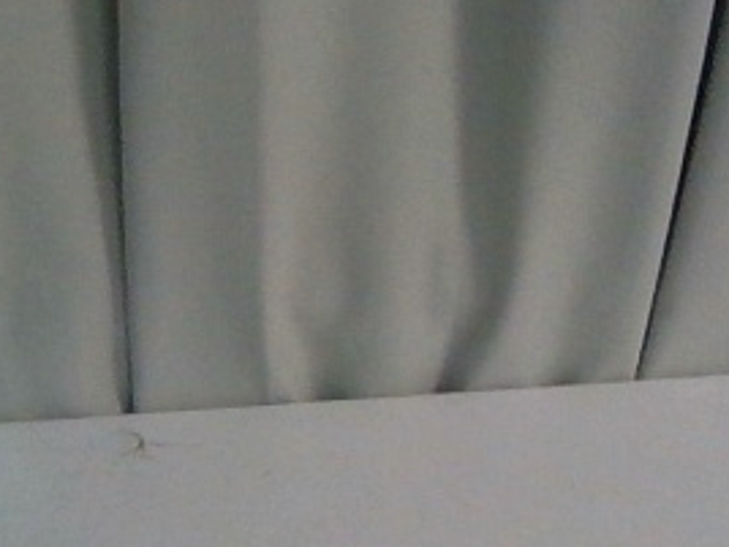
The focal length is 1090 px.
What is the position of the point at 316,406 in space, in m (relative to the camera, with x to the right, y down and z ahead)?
(-0.030, 0.083, 0.677)

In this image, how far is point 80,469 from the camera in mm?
602

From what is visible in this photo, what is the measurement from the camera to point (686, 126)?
646mm

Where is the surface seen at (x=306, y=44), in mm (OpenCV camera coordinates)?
(-32, -116, 578)

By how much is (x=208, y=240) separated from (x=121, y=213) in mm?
51

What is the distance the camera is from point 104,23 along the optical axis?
0.560 meters

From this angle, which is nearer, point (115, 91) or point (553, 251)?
point (115, 91)

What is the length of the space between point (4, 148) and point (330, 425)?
0.248m

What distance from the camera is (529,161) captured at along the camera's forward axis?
0.634 metres

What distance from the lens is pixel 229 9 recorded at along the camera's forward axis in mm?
546

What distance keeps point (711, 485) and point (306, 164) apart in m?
0.284

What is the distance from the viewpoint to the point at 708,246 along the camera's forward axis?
2.241ft

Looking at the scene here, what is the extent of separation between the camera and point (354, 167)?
624mm

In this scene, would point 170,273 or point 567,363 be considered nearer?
point 170,273

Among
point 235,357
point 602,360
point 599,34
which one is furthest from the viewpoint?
point 602,360

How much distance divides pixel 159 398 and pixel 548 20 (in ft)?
1.006

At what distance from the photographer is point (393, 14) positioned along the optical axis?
59.3 cm

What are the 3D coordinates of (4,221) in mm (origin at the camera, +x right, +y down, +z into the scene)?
(-198, -29, 587)

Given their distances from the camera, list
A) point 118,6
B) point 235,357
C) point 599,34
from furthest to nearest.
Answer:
1. point 235,357
2. point 599,34
3. point 118,6

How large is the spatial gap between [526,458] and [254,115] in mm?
247

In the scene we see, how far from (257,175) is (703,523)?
0.978ft

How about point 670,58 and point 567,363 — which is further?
point 567,363

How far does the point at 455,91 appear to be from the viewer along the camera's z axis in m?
0.624
